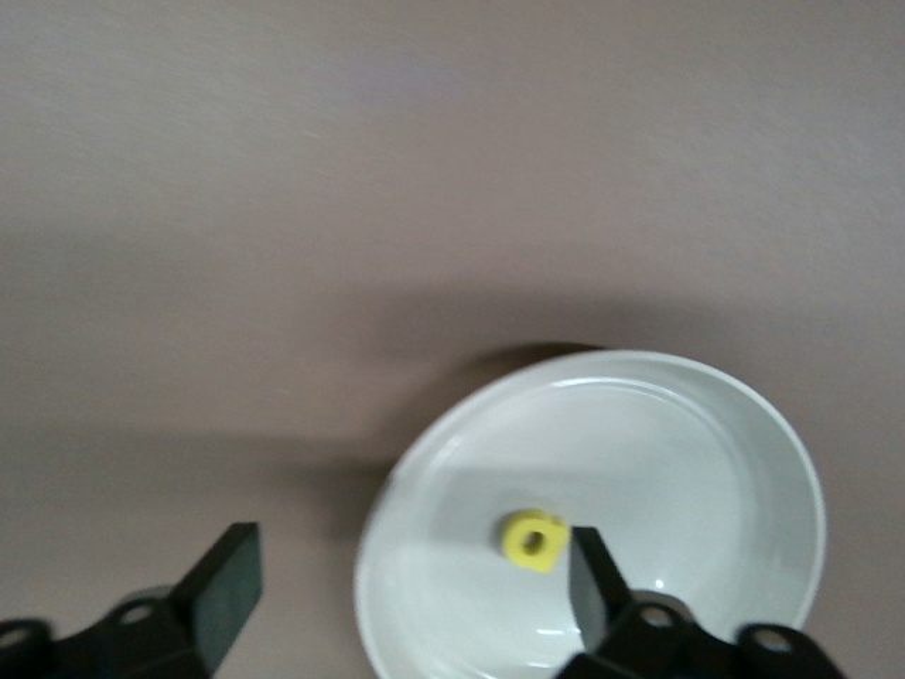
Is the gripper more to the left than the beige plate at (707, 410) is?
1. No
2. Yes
2.

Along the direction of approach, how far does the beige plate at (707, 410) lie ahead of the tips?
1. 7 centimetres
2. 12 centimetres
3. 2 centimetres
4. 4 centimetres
1.

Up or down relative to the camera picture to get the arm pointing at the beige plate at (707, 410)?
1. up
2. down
1.

